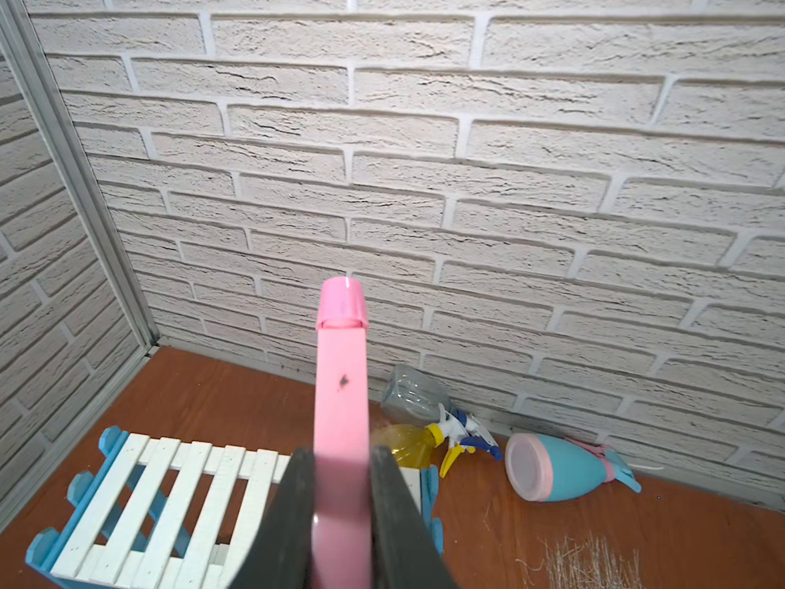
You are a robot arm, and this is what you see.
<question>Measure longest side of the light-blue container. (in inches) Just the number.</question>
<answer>7.7</answer>
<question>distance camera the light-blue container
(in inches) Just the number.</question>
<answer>20.2</answer>
